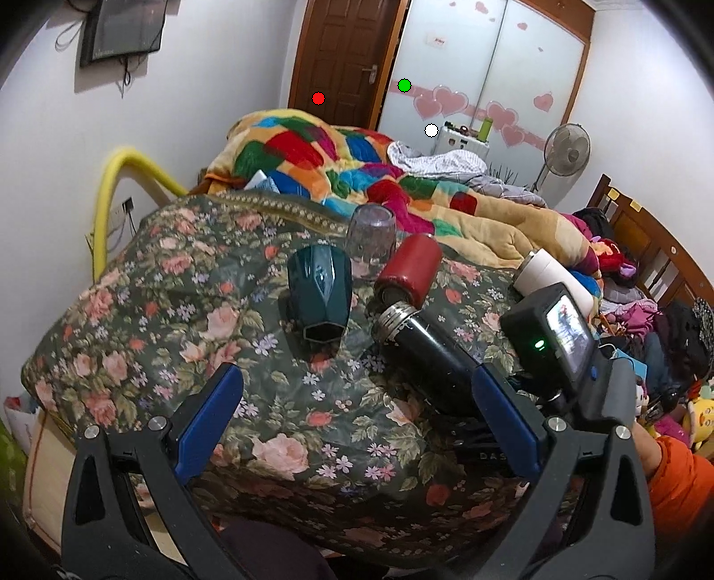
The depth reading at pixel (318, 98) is seven feet.
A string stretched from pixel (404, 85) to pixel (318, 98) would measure three feet.
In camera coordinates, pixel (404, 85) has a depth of five feet.
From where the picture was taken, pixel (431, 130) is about six feet away.
